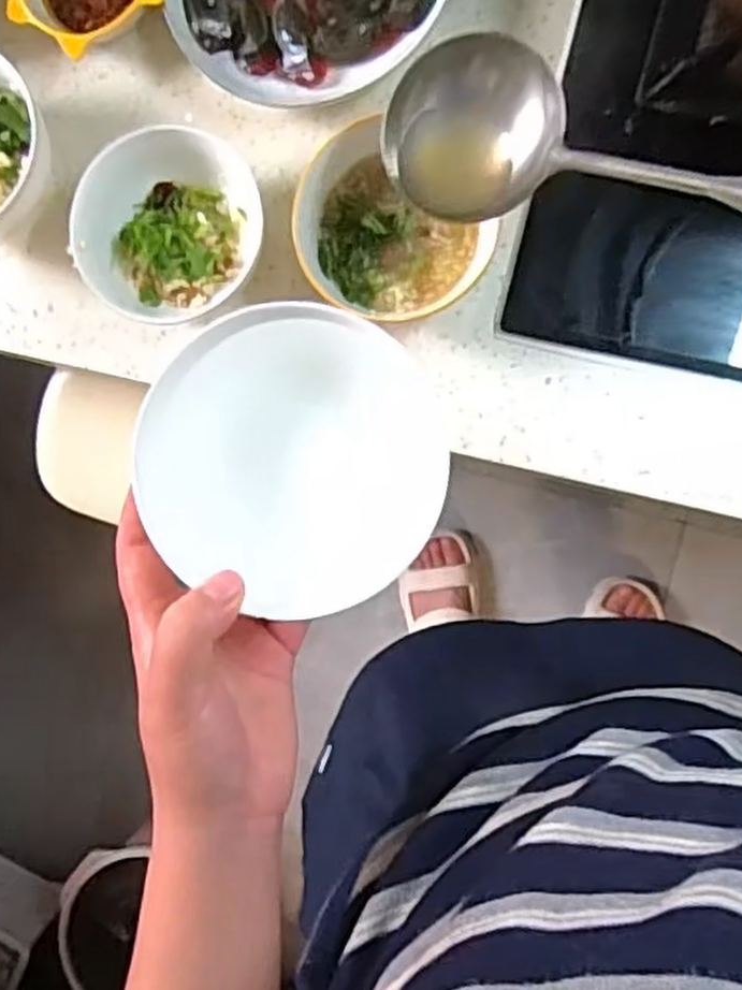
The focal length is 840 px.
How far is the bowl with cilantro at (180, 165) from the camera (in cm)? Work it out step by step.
Edge pixels: (165, 125), (165, 326)
Physical size ≈ 13.9 cm
Size in pixels = 326 - 125 = 201 px
Depth = focal length × physical size / size in pixels = 840 × 13.9 / 201 = 58.1 cm
